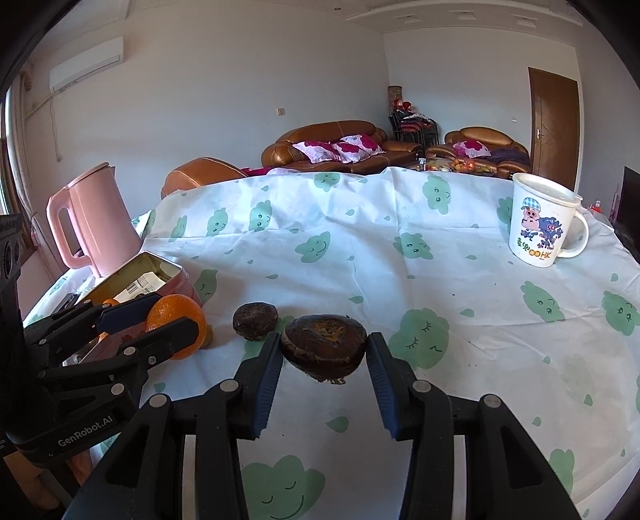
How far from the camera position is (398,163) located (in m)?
2.734

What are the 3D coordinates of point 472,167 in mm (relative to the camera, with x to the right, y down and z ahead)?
(1260, -909, 1646)

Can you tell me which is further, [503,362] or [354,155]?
[354,155]

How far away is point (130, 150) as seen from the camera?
1.518 meters

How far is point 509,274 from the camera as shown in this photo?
21.9cm

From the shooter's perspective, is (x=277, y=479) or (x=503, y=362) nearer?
(x=277, y=479)

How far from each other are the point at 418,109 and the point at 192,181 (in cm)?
412.1

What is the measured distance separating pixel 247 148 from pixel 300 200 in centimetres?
252.6

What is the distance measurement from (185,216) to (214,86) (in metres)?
2.462

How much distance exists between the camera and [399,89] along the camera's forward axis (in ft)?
11.231

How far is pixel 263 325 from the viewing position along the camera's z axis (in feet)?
0.623

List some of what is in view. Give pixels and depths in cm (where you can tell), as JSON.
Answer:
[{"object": "cartoon mug", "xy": [540, 224]}, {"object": "dark brown wrinkled fruit", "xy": [323, 344], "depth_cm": 10.6}, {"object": "small yellow fruit", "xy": [208, 338]}, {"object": "pink kettle", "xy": [93, 224]}]

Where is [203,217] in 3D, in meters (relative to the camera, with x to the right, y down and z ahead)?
(-0.228, -0.111, 0.422)

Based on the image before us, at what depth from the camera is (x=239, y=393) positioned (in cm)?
7.3

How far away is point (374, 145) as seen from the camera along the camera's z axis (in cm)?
285.6

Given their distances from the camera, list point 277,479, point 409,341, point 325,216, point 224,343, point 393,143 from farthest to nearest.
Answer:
point 393,143 → point 325,216 → point 224,343 → point 409,341 → point 277,479

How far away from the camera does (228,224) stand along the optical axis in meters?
0.409

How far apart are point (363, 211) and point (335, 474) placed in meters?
0.326
